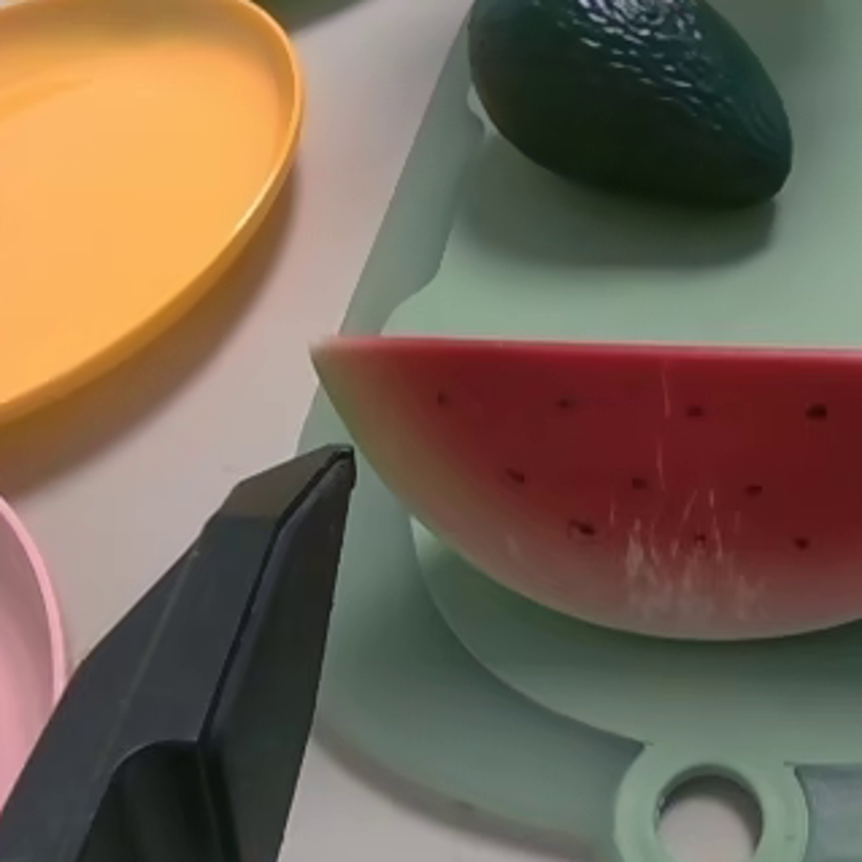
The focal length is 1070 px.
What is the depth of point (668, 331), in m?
0.264
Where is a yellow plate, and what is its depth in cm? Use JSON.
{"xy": [14, 198], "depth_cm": 34.9}
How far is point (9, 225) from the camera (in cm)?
34.0
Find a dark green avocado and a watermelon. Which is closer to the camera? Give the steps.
Dark green avocado: pixel (609, 71), depth ≈ 26.3 cm
Watermelon: pixel (663, 490), depth ≈ 18.2 cm
Depths: 18.2 < 26.3
Closer to the camera: watermelon
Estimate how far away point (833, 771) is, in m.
0.190
